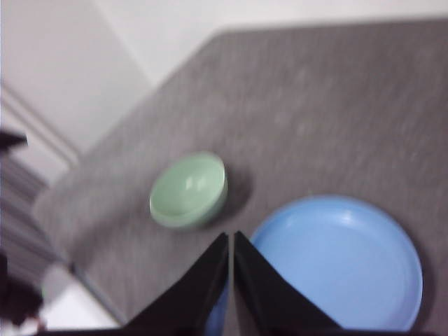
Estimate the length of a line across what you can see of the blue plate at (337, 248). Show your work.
True size: about 18.9 cm
Edges: (286, 206), (417, 313)
Apparent size = sqrt((417 - 286)^2 + (313 - 206)^2) = 169 px
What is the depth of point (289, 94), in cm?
63.7
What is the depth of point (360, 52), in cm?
63.7
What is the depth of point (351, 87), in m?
0.579
